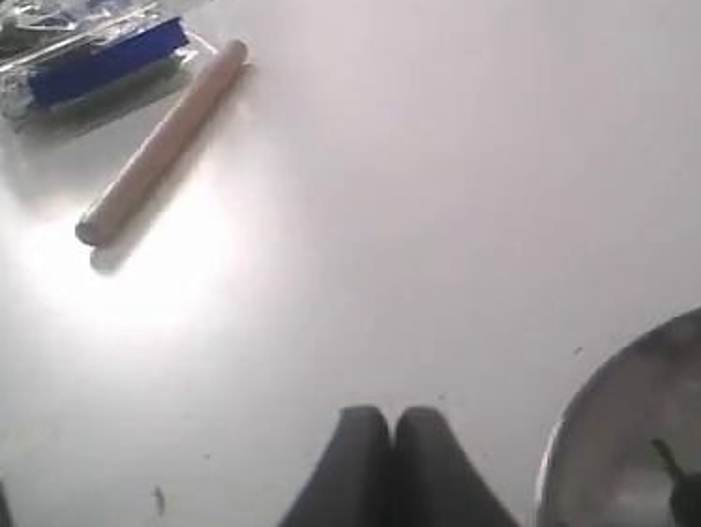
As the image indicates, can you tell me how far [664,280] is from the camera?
1.769 ft

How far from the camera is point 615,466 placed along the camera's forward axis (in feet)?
1.454

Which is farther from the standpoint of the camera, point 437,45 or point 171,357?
point 437,45

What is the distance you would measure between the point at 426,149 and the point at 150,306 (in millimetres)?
248

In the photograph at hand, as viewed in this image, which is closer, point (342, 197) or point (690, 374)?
point (690, 374)

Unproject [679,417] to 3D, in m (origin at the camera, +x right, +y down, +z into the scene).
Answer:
(0.162, 0.076, 0.457)

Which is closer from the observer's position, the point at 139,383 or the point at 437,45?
the point at 139,383

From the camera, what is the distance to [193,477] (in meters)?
0.506

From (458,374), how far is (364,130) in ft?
1.059

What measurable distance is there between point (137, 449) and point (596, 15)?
580mm

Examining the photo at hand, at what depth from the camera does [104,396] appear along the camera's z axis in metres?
0.581

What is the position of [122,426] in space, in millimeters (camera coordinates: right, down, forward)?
(-134, 96, 554)

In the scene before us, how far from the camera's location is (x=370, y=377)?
1.750ft

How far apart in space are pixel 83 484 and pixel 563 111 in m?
0.449

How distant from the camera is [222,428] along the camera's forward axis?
0.531 metres

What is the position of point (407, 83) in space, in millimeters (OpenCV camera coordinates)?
(52, -165, 838)

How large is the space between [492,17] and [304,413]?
53.5 centimetres

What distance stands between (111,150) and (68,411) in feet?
1.172

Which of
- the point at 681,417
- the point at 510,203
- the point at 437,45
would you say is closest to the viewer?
the point at 681,417

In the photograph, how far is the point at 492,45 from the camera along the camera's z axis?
0.856 meters

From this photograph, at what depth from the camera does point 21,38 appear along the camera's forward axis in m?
0.927

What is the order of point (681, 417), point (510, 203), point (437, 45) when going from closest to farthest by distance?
point (681, 417) < point (510, 203) < point (437, 45)

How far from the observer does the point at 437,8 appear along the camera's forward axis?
3.167 ft
